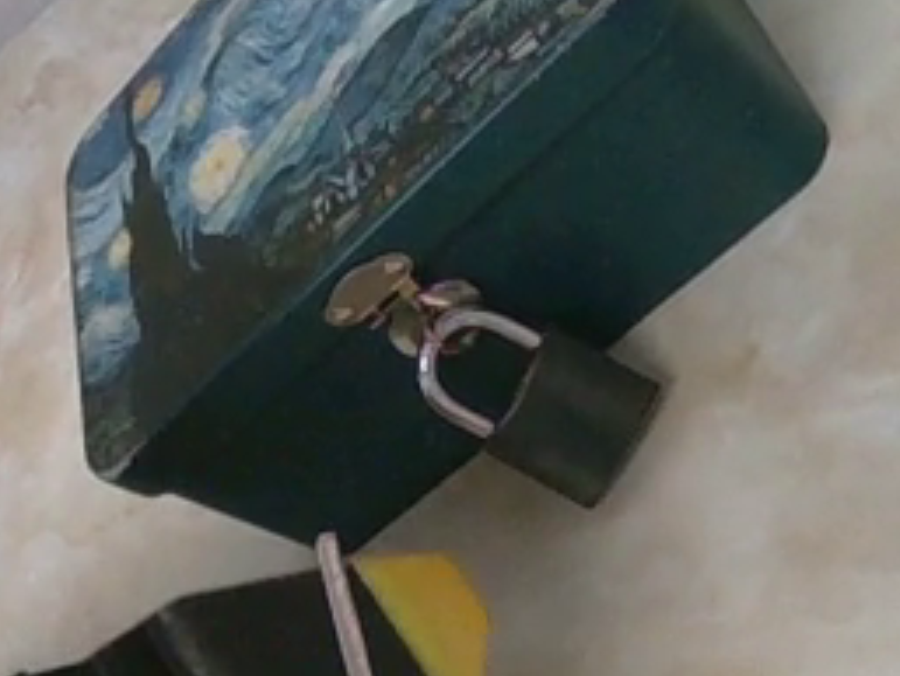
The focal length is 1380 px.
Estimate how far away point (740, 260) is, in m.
0.306
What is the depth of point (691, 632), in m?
0.281
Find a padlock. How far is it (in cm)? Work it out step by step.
Position in the image: (583, 411)
Edge pixels: (426, 340), (633, 451)
Size in the image = √((633 - 426)² + (451 - 340)²) = 235 px
Actual size ≈ 5.1 cm
Distance = focal length · actual size / size in the image = 1380 · 5.1 / 235 = 29.9 cm
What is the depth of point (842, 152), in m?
0.296
